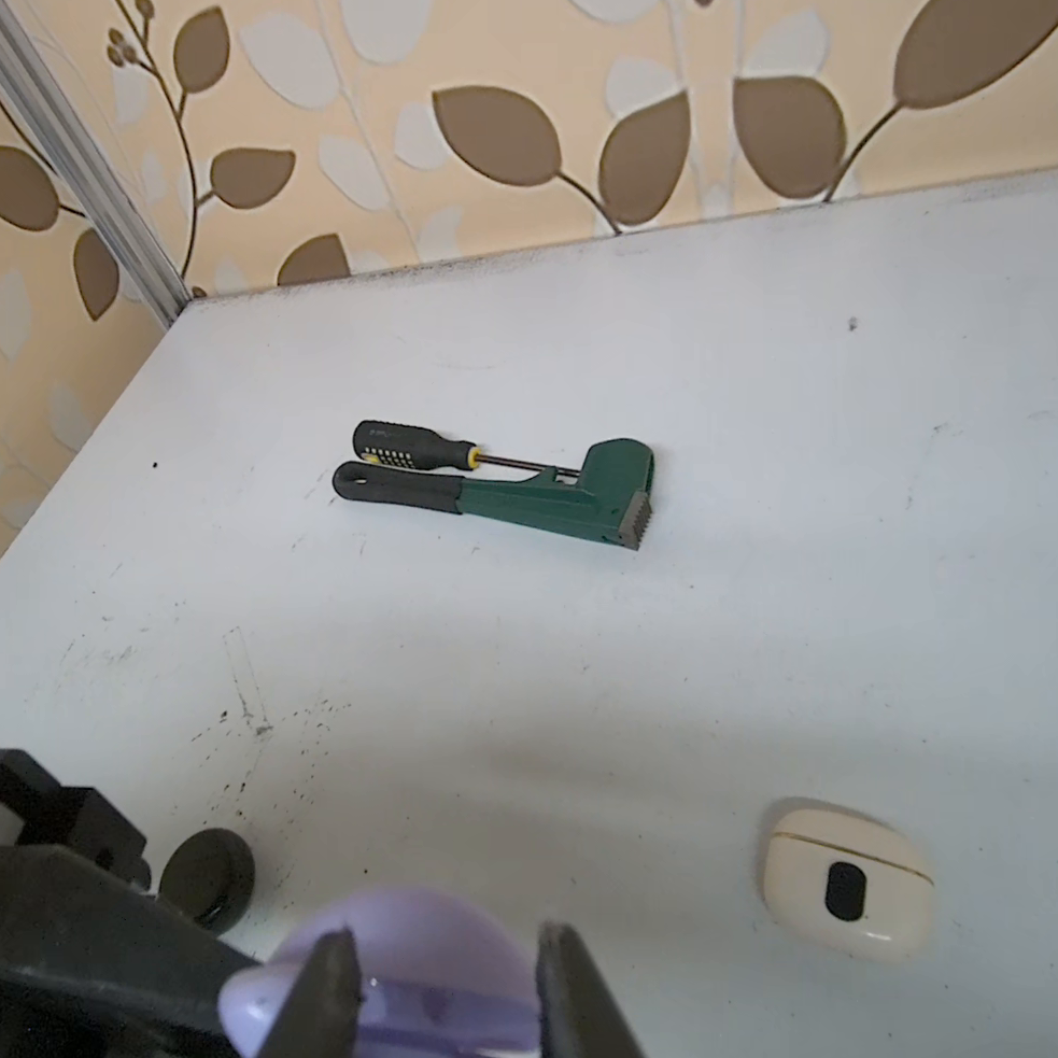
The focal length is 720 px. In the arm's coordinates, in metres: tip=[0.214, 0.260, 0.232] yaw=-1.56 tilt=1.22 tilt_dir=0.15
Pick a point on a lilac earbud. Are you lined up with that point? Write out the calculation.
Lilac earbud: pixel (451, 1003)
Where the gripper would land, going straight down: (484, 1010)
Gap right in the picture ≈ -0.005 m
Gap up in the picture ≈ 0.000 m
Picture right, in the arm's axes = (cos(yaw), sin(yaw)) = (cos(-1.56), sin(-1.56)) = (0.011, -1.000)
Picture up, in the arm's axes = (-sin(yaw), cos(yaw)) = (1.000, 0.011)
Move = gap right * picture right + gap up * picture up = -0.005 * (0.011, -1.000) + 0.000 * (1.000, 0.011) = (0.000, 0.005) m
Goal = tip + move = (0.214, 0.260) + (0.000, 0.005) = (0.214, 0.265) m
Length of the move = sqrt(0.000^2 + 0.005^2) = 0.005 m
Lined up (within 0.02 m)? 0.005 < 0.02, so yes
